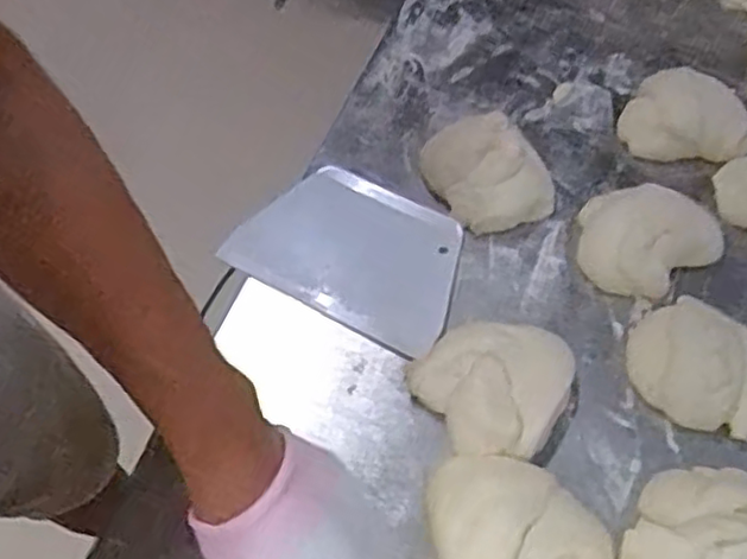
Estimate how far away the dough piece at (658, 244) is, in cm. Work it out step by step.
Endpoints: (577, 242), (724, 242)
Actual size ~ 11.8 cm
Size in the image = 724 - 577 = 147 px
Focal length ~ 760 px
Depth = focal length * actual size / size in the image = 760 * 11.8 / 147 = 61.0 cm
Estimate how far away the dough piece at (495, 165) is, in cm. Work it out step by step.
Endpoints: (458, 119), (534, 222)
Actual size ~ 10.8 cm
Size in the image = sqrt((534 - 458)**2 + (222 - 119)**2) = 128 px
Depth = focal length * actual size / size in the image = 760 * 10.8 / 128 = 64.1 cm
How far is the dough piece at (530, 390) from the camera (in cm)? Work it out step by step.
Endpoints: (408, 364), (547, 441)
Actual size ~ 11.5 cm
Size in the image = sqrt((547 - 408)**2 + (441 - 364)**2) = 159 px
Depth = focal length * actual size / size in the image = 760 * 11.5 / 159 = 55.0 cm
